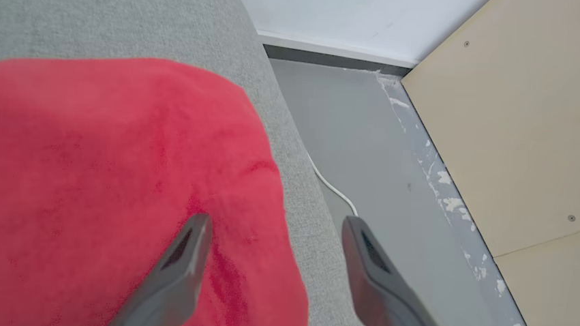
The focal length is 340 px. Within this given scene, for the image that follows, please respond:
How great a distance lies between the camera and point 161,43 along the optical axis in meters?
0.242

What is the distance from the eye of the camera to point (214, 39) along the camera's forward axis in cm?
27.5

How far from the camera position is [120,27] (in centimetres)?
23.1

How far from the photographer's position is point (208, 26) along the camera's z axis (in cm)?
28.0

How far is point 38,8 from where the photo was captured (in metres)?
0.206

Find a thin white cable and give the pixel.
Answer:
[330,186]
